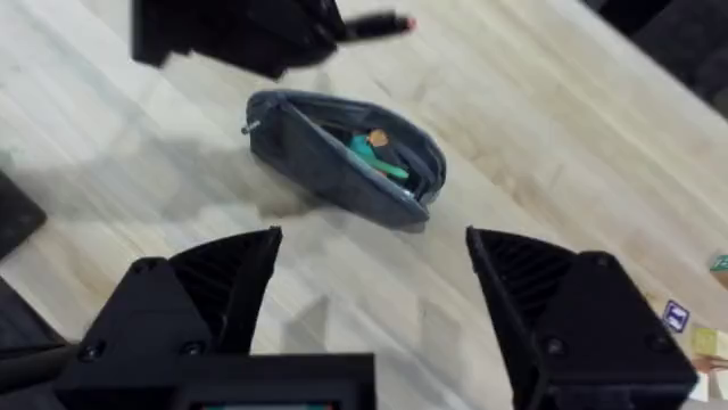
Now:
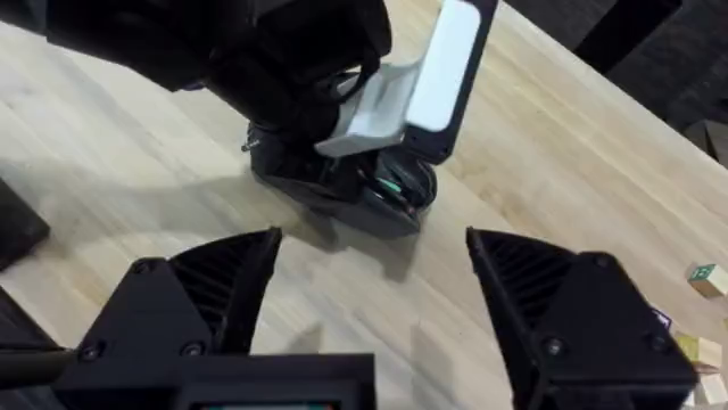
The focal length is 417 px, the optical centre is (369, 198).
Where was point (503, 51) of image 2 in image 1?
[521, 15]
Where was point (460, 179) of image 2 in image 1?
[471, 161]
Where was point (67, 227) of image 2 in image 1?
[63, 213]
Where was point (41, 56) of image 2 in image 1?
[27, 29]
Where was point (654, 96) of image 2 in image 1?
[684, 57]
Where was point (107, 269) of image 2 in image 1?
[105, 257]
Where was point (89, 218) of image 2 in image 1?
[84, 203]
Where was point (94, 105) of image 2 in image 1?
[85, 83]
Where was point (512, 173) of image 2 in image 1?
[527, 154]
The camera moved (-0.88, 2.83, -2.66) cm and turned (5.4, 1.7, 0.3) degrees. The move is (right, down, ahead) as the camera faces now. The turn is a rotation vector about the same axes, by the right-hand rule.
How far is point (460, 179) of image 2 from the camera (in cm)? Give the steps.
Match in image 1: (471, 161)
Lens distortion: small
Without the rotation = (471, 161) rotated by (-5.4, -1.7, -0.3) degrees = (458, 200)
Shift in y = 200 - 179 = 21 px
Pixels from centre = 200 - 198 = 2 px
Depth = (focal length × move down - pixels from centre × move ahead) / shift = (417 × 2.83 - 2 × (-2.66)) / 21 = (1180.11 - (-5.32)) / 21 = 1185.43 / 21 = 56.4 cm
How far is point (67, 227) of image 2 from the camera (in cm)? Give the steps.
Match in image 1: (63, 213)
Lens distortion: small
Without the rotation = (63, 213) rotated by (-5.4, -1.7, -0.3) degrees = (41, 255)
Shift in y = 255 - 227 = 28 px
Pixels from centre = 255 - 198 = 57 px
Depth = (focal length × move down - pixels from centre × move ahead) / shift = (417 × 2.83 - 57 × (-2.66)) / 28 = (1180.11 - (-151.62)) / 28 = 1331.73 / 28 = 47.6 cm
